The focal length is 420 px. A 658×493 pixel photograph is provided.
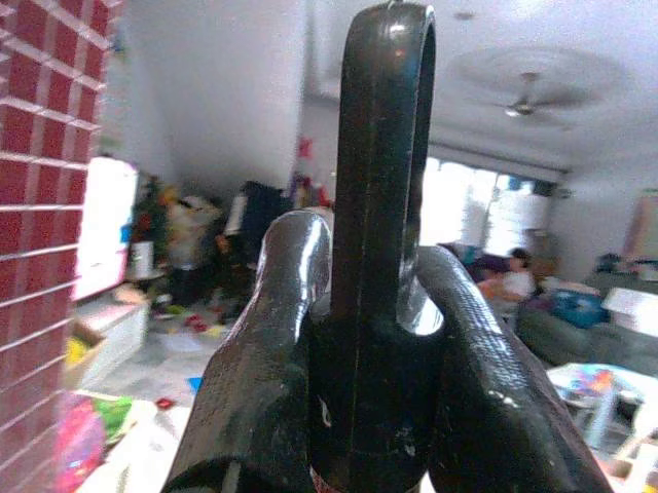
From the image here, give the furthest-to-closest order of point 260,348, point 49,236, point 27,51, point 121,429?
point 121,429 > point 49,236 > point 27,51 > point 260,348

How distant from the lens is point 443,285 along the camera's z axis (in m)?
0.073

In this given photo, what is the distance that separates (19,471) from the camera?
0.500 meters

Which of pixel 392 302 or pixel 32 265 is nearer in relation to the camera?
pixel 392 302

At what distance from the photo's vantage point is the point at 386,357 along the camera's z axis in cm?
6.1

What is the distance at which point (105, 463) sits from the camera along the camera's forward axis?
0.883 meters

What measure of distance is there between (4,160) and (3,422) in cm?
28.5

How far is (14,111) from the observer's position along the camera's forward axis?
1.251 ft

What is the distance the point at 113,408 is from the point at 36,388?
58.4 centimetres

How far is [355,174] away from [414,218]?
0.035 feet

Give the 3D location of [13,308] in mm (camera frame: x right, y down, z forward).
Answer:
(-327, 65, 425)

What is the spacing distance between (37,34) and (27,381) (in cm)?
37.2

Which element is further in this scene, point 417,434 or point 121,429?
point 121,429

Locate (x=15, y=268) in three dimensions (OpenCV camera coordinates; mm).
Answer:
(-317, 23, 415)

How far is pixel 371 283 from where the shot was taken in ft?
0.200

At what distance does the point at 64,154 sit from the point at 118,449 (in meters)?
0.757

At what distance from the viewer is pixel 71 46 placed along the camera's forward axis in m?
0.436

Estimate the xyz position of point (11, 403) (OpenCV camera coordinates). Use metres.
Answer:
(-0.353, 0.174, 0.456)

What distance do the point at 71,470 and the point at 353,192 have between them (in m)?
0.977

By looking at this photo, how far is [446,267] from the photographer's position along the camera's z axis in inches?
3.14

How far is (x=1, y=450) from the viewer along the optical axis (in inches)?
18.00

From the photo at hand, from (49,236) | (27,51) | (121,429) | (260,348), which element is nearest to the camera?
(260,348)

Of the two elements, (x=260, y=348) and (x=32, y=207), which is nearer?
(x=260, y=348)
